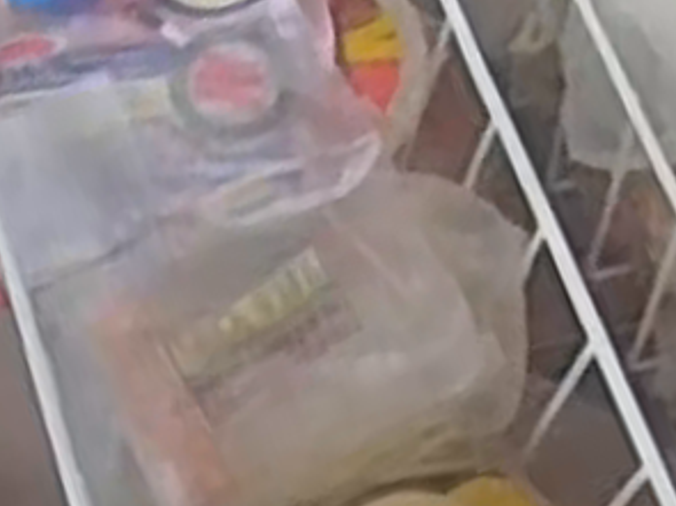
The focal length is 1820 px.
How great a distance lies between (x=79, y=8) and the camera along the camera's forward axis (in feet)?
2.348

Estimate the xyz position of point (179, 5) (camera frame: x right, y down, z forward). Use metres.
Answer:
(-0.062, -0.098, 0.717)

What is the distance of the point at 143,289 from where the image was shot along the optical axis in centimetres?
66.3

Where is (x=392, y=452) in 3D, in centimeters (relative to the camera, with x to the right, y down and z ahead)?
(2.1, 7.8, 71.6)

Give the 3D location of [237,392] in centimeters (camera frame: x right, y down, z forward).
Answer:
(-3.7, 5.1, 66.3)

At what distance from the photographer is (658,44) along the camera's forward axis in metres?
0.749

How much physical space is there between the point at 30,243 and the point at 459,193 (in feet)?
0.592

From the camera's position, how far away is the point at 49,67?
715mm

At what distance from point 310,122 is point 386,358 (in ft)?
0.327

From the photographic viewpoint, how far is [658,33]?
0.748 metres

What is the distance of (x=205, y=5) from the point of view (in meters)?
0.718

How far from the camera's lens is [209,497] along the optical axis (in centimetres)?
65.8

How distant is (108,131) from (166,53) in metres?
0.039

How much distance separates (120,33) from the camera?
712 mm

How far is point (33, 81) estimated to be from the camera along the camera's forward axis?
71.7 cm

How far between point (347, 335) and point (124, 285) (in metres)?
0.084
